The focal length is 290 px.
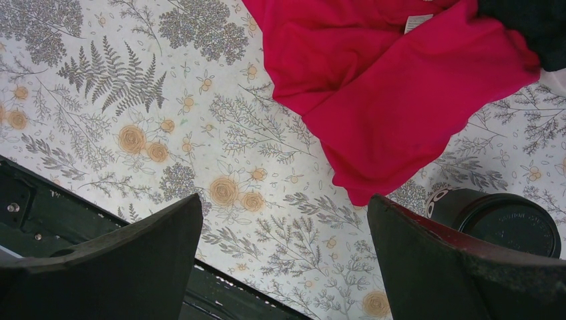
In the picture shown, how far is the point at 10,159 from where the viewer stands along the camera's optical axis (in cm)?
42.1

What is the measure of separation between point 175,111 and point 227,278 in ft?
0.80

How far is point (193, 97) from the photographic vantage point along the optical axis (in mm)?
380

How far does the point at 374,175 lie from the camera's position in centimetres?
34.3

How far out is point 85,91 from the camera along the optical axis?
394 mm

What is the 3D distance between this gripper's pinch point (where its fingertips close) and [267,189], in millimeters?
239

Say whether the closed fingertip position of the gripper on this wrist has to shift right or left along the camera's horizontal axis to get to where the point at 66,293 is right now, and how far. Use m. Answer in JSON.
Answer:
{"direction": "left", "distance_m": 0.044}

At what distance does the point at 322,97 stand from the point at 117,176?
0.31m

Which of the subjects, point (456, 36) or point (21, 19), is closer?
point (456, 36)

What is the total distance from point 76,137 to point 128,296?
0.42 meters

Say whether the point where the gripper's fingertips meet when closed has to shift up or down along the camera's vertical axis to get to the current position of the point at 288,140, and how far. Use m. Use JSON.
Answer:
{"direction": "up", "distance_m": 0.048}

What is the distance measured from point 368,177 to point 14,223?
0.52 m

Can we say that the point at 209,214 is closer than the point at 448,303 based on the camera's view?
No

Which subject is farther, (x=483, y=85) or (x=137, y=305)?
(x=483, y=85)

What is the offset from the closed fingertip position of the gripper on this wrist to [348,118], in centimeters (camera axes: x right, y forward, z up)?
(7.2, 17.9, 7.0)

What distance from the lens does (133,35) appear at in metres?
0.38

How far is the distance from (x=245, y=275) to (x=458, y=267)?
14.82 inches

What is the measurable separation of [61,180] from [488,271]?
514mm

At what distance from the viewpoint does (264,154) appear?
0.38m

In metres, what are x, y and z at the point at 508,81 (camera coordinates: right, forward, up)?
(0.223, 0.286, 0.083)

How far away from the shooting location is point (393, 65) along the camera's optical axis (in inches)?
12.42

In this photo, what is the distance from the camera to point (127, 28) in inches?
14.80

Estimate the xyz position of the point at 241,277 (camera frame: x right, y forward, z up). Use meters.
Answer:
(-0.063, 0.409, -0.162)

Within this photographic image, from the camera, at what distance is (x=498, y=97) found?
294 millimetres

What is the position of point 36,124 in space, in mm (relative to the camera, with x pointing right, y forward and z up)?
(-357, 409, 56)

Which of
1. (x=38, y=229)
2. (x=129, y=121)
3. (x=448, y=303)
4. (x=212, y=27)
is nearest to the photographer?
(x=448, y=303)

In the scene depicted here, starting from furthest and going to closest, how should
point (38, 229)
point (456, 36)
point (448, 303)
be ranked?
point (38, 229) → point (456, 36) → point (448, 303)
